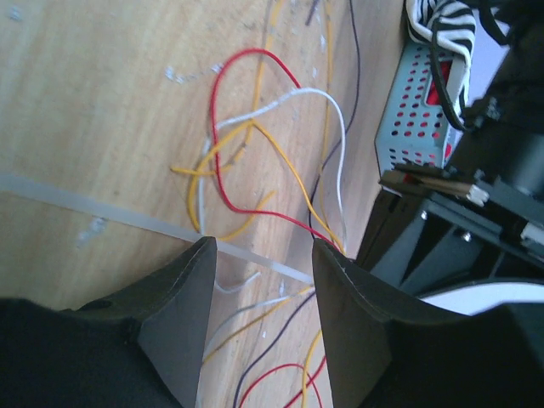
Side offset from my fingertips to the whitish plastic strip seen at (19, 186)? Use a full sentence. Centering the tool tip on the whitish plastic strip seen at (19, 186) calls for a sideways translation of 2.5 inches to the left.
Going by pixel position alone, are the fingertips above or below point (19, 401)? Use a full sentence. In the photo, the fingertips are above point (19, 401).
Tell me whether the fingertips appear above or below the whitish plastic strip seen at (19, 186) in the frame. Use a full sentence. The fingertips appear below the whitish plastic strip seen at (19, 186) in the frame.
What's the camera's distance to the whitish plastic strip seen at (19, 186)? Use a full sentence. From the viewpoint of this photo, the whitish plastic strip seen at (19, 186) is 3.6 inches away.
